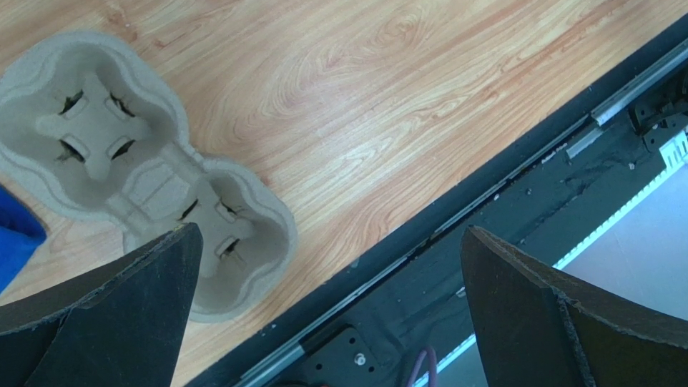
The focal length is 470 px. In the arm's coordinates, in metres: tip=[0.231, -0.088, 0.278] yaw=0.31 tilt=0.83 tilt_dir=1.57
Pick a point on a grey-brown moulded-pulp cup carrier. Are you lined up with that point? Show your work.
Grey-brown moulded-pulp cup carrier: at (83, 122)
Going straight down, the gripper lands at: (247, 182)
Gap right in the picture: about -0.109 m
Gap up in the picture: about 0.041 m
Picture right, in the arm's axes = (cos(yaw), sin(yaw)) = (cos(0.31), sin(0.31)) = (0.952, 0.305)
Picture up, in the arm's axes = (-sin(yaw), cos(yaw)) = (-0.305, 0.952)
Move = gap right * picture right + gap up * picture up = -0.109 * (0.952, 0.305) + 0.041 * (-0.305, 0.952) = (-0.116, 0.006) m
Goal = tip + move = (0.231, -0.088) + (-0.116, 0.006) = (0.115, -0.082) m
Length of the move = sqrt((-0.116)^2 + 0.006^2) = 0.116 m
Lined up (within 0.02 m)? 0.116 >= 0.02, so no
